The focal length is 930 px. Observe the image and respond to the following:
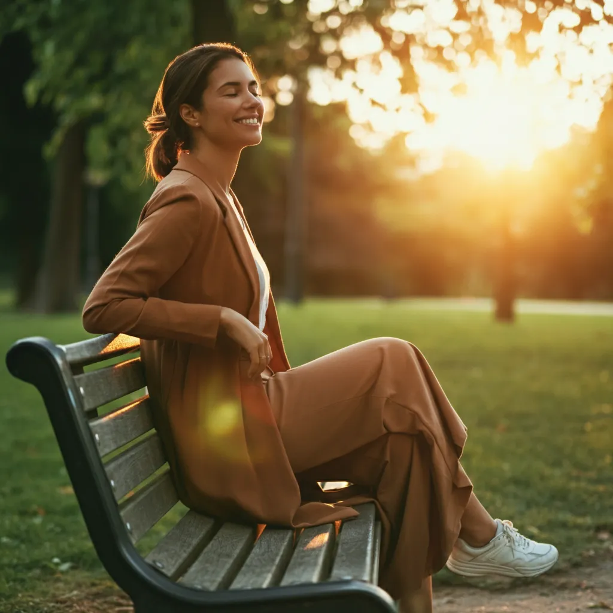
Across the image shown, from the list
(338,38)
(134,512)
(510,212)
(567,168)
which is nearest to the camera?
(134,512)

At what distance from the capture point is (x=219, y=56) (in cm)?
303

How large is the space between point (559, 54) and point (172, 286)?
575 centimetres

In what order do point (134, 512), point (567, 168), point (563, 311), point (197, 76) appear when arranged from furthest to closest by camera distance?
point (563, 311), point (567, 168), point (197, 76), point (134, 512)

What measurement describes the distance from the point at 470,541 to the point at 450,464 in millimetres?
314

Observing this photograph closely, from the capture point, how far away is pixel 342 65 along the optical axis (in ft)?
38.5

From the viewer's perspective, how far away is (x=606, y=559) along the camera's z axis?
14.5ft

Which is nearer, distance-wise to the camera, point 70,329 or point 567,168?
point 567,168

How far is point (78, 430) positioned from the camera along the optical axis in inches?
86.3

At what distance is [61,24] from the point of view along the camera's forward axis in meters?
12.8

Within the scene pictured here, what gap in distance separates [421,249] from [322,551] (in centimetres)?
5366

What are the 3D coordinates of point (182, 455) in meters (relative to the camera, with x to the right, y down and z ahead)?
(-0.37, 0.45, 2.81)

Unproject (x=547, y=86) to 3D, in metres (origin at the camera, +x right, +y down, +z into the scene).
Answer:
(2.17, -1.98, 8.40)

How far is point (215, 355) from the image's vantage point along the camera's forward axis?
9.07ft

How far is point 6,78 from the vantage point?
94.7ft

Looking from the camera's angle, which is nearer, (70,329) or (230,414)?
(230,414)

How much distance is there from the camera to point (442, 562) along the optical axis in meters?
2.76

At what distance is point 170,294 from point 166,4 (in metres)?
10.1

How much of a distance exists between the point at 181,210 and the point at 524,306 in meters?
33.8

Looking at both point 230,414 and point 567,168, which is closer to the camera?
point 230,414

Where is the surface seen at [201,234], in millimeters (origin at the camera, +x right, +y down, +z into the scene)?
(-312, -215, 2771)

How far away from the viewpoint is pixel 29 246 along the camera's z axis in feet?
110

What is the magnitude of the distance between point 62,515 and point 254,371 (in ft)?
10.0
